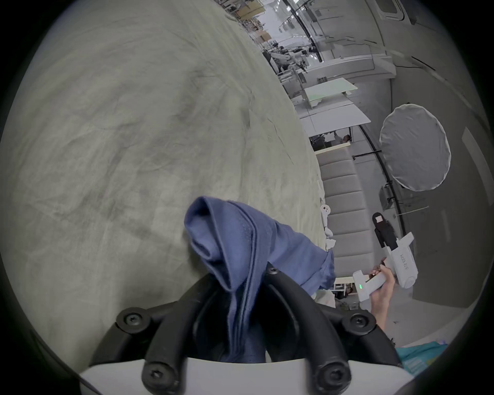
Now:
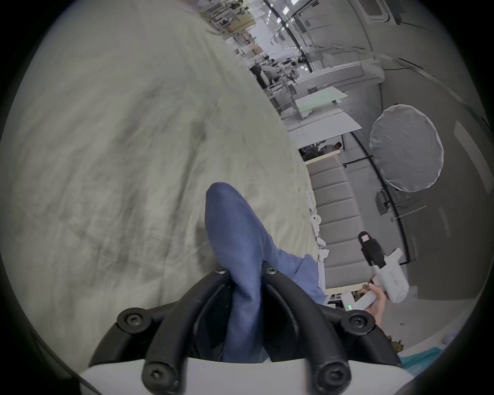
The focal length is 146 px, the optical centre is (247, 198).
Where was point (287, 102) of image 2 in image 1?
[296, 90]
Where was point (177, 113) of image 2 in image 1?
[227, 96]
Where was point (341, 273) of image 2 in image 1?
[345, 264]
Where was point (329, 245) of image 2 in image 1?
[336, 236]
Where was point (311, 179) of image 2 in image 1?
[321, 170]
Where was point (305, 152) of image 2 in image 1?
[312, 141]
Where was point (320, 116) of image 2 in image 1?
[330, 106]
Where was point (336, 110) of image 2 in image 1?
[345, 102]
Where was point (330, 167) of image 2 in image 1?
[340, 158]
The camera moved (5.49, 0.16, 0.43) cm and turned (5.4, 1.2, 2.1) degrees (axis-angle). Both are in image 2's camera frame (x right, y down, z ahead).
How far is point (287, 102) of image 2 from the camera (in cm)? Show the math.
Same point in image 1: (296, 90)
Lens distortion: too large to triangulate
Estimated depth ≈ 445.7 cm
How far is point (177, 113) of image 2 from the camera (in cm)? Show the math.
Same point in image 1: (227, 96)
Lens distortion: too large to triangulate
Estimated depth ≈ 14.7 cm
